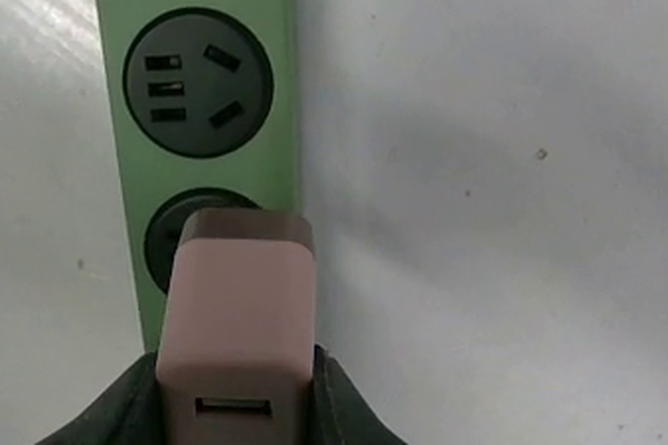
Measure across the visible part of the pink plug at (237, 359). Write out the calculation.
True size ≈ 2.5 cm
Opposite edges: (159, 355), (313, 363)
Size in the image = √((313 - 159)² + (363 - 355)²) = 154 px
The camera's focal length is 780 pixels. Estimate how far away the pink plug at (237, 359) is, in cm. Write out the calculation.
Distance = focal length · true size / size in the image = 780 · 2.5 / 154 = 12.7 cm
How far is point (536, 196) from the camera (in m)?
0.22
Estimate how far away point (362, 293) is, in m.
0.24
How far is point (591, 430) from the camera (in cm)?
25.9
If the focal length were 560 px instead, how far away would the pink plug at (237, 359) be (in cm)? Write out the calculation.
Distance = focal length · true size / size in the image = 560 · 2.5 / 154 = 9.1 cm
